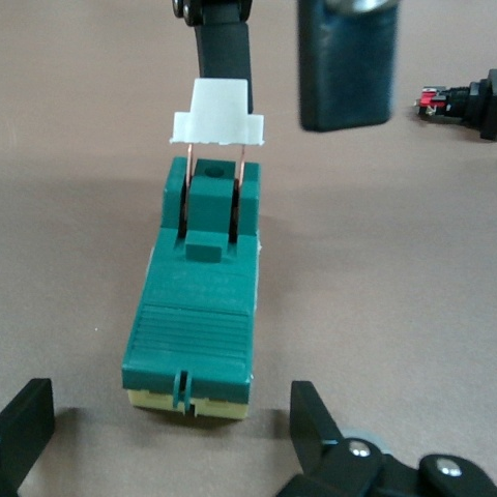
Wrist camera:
### How much must you move, and which ways, to put your fingers on the load switch located at (195, 299)?
0.4 inches to the right, 1.8 inches up, 0.3 inches back

